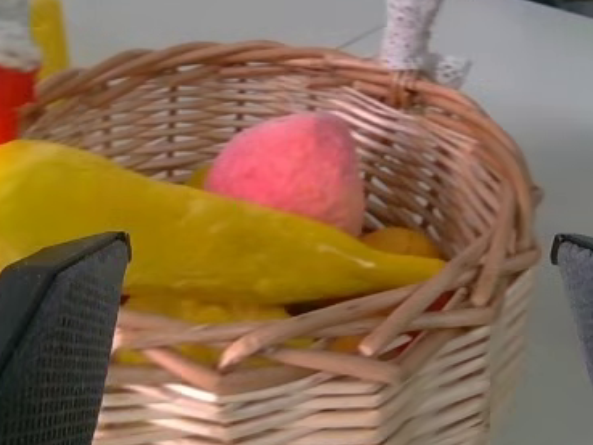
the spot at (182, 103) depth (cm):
29.2
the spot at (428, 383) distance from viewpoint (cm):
15.8
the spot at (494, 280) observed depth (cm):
16.1
